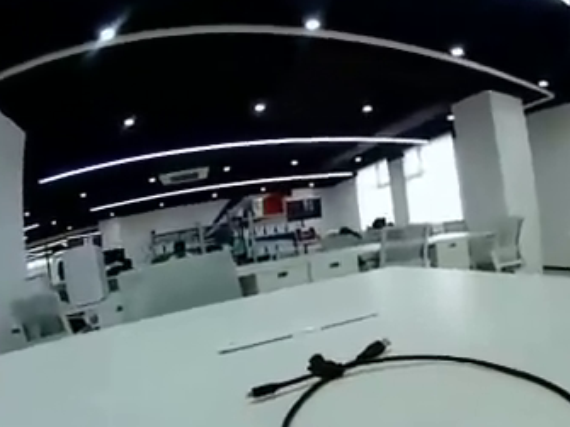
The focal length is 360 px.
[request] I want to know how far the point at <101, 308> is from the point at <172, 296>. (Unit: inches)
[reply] 48.6 inches
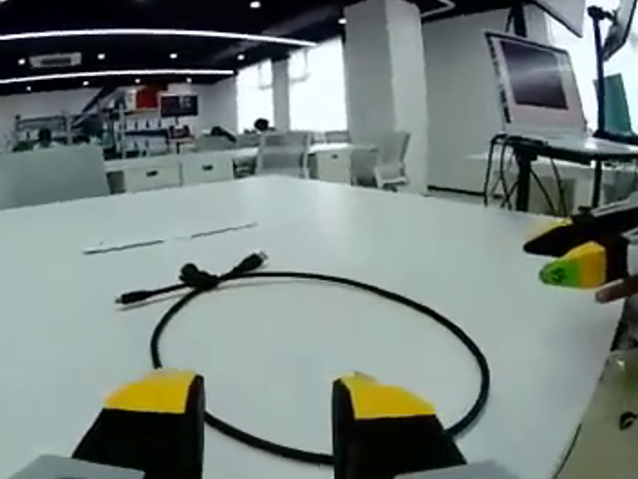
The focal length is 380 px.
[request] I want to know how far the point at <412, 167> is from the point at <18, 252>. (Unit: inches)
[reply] 178.3 inches
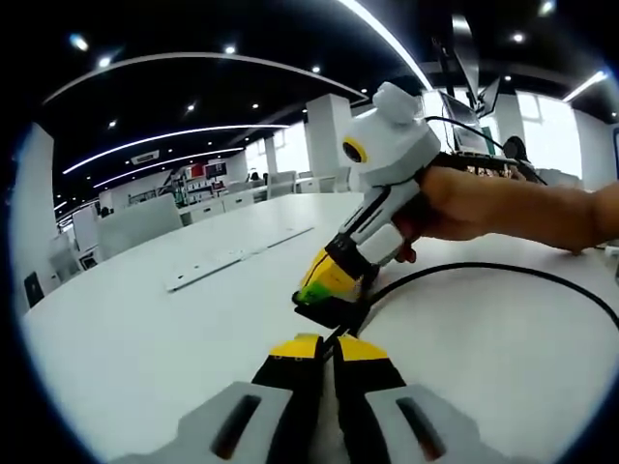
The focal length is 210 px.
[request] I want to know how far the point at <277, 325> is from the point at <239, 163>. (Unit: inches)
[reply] 260.8 inches
